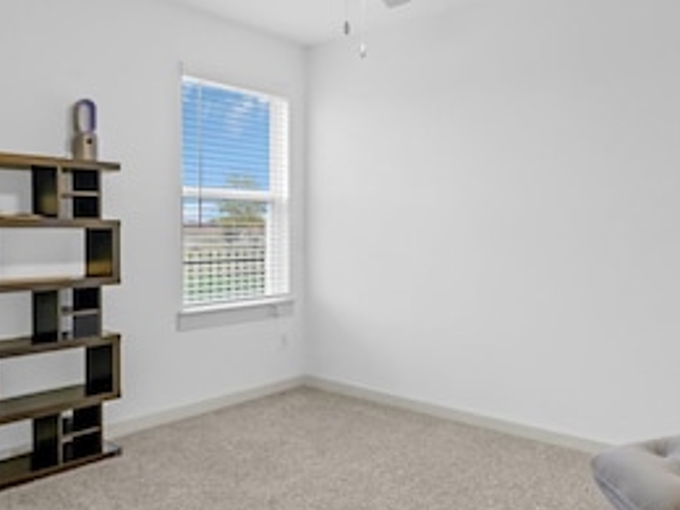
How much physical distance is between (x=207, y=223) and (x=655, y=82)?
284cm

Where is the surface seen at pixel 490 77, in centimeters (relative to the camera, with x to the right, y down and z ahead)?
(92, -110, 407)

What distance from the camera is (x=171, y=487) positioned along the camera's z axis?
3137mm

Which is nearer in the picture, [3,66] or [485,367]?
[3,66]

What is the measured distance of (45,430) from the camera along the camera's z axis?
3.34m

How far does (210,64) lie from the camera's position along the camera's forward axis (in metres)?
4.39

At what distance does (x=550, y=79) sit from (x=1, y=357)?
10.7ft

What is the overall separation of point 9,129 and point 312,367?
9.07ft

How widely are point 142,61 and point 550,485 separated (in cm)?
329

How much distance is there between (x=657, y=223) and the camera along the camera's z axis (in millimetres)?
3468

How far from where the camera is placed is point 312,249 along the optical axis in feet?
16.8

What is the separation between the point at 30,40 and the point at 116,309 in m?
1.57

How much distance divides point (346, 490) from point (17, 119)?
2.55 m

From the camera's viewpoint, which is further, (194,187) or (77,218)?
(194,187)

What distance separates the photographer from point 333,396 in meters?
4.87

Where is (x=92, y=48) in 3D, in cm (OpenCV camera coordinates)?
(-143, -119, 375)

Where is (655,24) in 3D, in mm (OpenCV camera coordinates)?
(1628, -1197, 3435)

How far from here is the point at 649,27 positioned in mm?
3450

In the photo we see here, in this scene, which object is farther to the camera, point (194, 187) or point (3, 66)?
point (194, 187)

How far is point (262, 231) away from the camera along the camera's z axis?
16.2ft

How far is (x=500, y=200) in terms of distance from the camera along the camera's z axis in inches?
160
